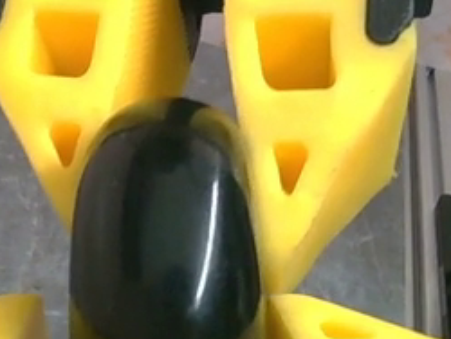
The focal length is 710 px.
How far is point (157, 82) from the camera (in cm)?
12.3
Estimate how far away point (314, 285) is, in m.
0.468
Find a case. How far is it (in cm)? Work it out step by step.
Position in the image: (172, 228)
Opposite edges: (72, 301), (263, 294)
Size in the image = √((263 − 72)² + (301 − 294)²) = 191 px
True size ≈ 2.0 cm
Depth = focal length × true size ÷ size in the image = 710 × 2.0 ÷ 191 = 7.4 cm
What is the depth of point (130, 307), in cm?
6.8
